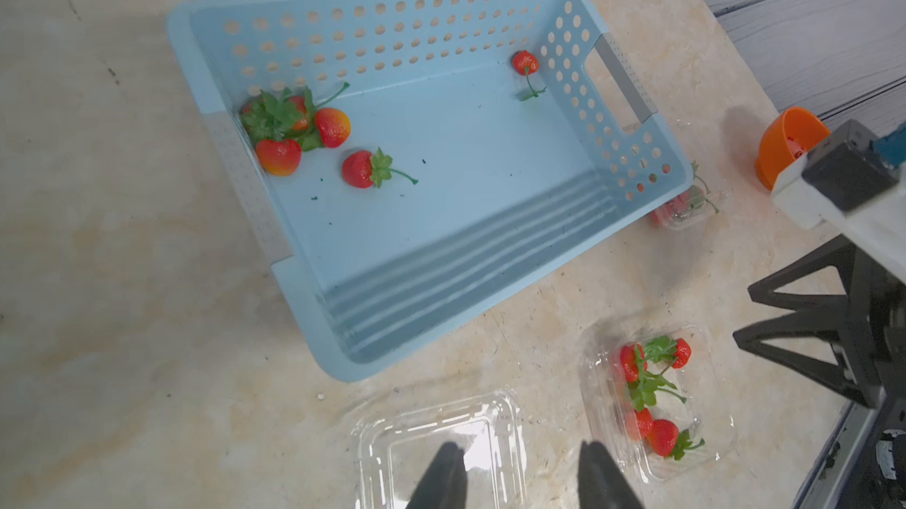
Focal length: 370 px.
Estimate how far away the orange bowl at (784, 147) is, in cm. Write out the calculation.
Actual size ~ 9.8 cm
Opposite edges: (755, 171), (814, 115)
Size in pixels = sqrt((814 - 755)**2 + (171 - 115)**2) = 81 px
Depth = focal length * actual size / size in pixels = 370 * 9.8 / 81 = 44.8 cm
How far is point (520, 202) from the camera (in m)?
0.322
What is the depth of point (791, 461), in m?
0.354
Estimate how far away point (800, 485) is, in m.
0.350
